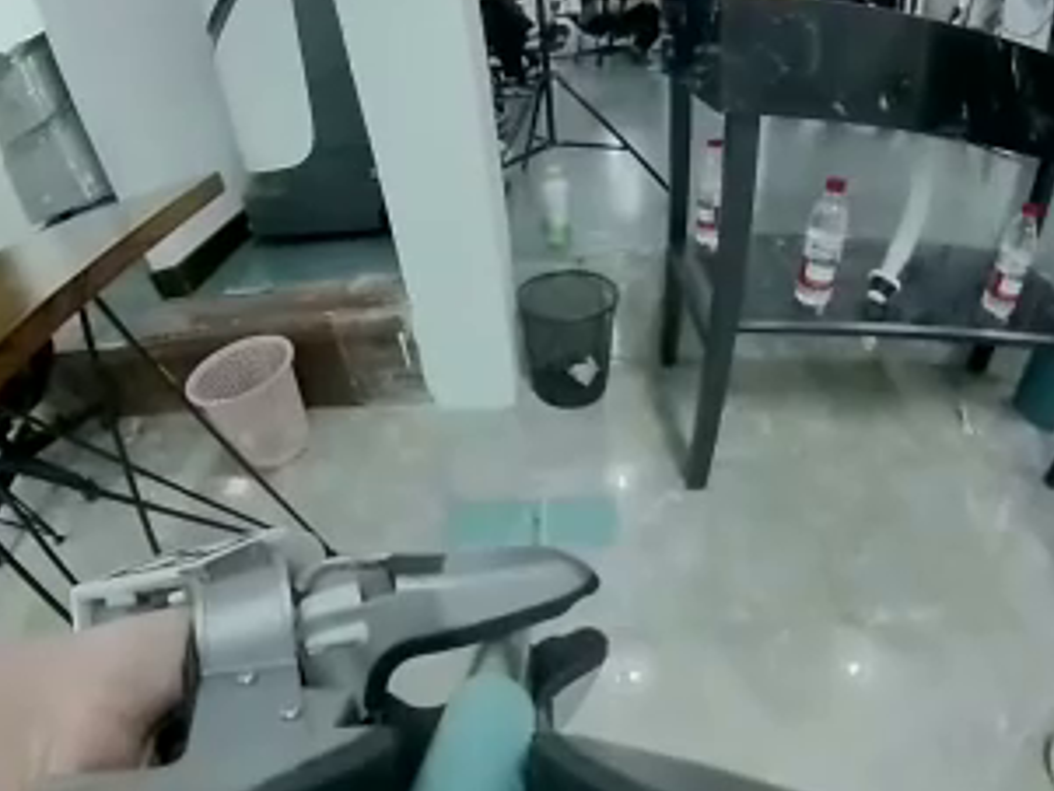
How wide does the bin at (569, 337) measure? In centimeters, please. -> About 20.7 centimeters.
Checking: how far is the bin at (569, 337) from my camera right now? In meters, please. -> About 1.133 meters.
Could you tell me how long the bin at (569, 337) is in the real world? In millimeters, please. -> About 333 millimeters.
